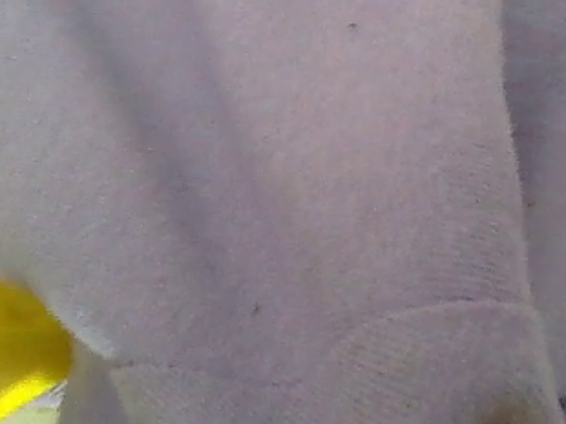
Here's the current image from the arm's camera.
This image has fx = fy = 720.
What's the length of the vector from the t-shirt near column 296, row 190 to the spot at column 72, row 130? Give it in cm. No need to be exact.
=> roughly 4 centimetres
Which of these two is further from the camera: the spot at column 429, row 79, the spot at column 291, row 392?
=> the spot at column 429, row 79
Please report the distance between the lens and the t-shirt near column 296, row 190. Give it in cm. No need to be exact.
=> roughly 9 centimetres
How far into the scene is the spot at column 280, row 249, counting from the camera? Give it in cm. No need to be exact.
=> roughly 8 centimetres
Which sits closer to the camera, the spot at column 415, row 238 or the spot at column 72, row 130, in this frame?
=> the spot at column 415, row 238
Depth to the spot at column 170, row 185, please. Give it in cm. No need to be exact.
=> roughly 10 centimetres
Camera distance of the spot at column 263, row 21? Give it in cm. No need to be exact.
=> roughly 11 centimetres
